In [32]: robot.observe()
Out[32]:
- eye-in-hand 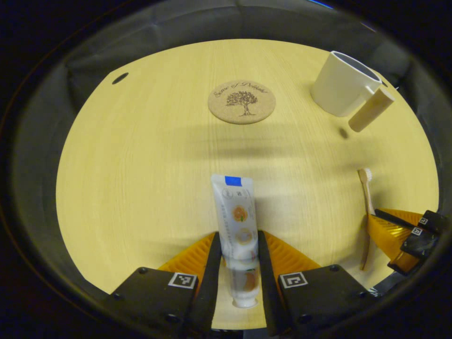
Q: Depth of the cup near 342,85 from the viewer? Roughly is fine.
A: 5 in
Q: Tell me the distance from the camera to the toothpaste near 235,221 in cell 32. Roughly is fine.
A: 5 in
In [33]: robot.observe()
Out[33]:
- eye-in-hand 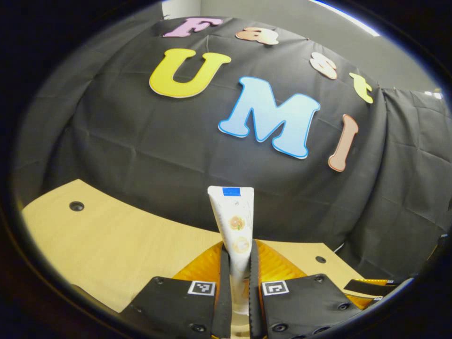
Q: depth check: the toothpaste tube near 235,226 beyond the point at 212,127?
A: no
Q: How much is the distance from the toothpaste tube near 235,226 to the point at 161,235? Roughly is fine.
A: 16 in
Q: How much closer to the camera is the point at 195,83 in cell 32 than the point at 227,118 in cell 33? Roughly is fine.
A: 15 in
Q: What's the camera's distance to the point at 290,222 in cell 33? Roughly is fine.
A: 26 in
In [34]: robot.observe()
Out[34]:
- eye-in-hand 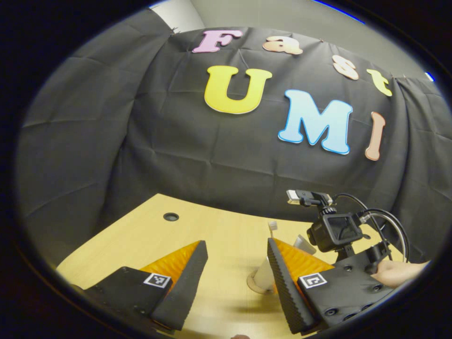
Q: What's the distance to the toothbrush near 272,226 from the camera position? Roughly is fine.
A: 10 in
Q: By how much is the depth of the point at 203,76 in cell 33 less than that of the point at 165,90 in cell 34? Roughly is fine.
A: 8 in
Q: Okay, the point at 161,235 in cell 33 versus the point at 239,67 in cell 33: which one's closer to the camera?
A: the point at 161,235 in cell 33
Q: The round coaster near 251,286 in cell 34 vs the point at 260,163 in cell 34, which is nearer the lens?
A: the round coaster near 251,286 in cell 34
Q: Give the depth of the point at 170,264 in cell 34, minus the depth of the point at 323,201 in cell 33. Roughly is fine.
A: -22 in
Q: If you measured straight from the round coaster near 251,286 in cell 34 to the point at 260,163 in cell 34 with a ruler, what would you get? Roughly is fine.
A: 24 in
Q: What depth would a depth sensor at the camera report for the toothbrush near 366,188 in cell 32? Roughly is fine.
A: 5 in
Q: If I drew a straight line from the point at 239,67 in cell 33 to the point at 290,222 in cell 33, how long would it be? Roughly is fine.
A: 35 in
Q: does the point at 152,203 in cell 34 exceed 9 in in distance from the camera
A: yes
